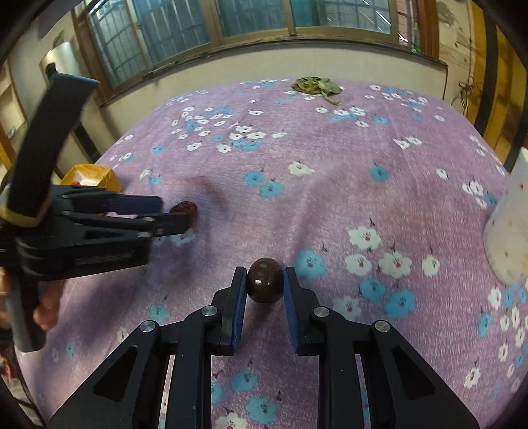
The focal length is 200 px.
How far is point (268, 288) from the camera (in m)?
0.110
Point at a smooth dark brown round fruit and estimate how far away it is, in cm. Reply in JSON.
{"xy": [264, 274], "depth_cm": 11.2}
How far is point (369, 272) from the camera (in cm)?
12.9
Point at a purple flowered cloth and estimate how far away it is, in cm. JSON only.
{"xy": [376, 192], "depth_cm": 17.0}
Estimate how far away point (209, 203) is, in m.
0.199
